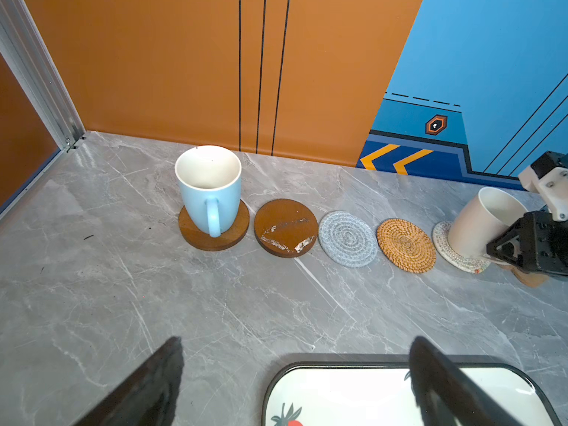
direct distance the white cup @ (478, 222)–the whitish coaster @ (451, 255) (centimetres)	8.0
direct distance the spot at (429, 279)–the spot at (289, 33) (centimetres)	44.5
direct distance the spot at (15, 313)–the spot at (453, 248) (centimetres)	63.0
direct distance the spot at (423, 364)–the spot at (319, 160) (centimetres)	52.6
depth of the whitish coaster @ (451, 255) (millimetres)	431
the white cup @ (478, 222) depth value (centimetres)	37.5
